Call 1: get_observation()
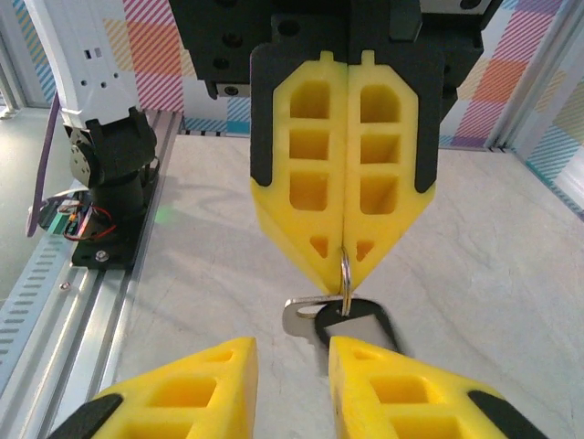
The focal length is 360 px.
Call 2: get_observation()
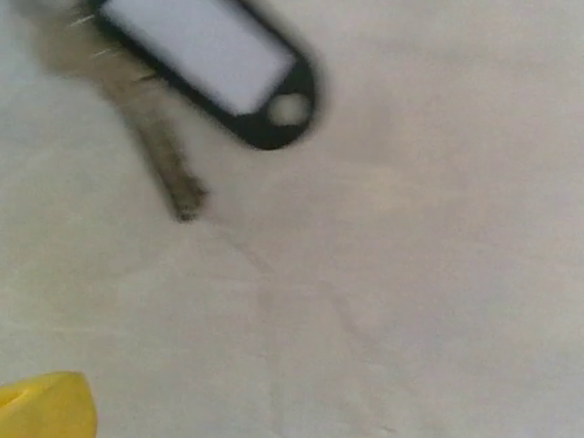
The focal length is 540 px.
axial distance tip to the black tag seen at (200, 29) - 1.3 inches
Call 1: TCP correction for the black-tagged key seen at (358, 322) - right 0.7 inches, up 0.2 inches
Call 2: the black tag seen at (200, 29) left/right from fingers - left 1.1 inches
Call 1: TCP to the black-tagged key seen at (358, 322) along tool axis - 0.3 inches
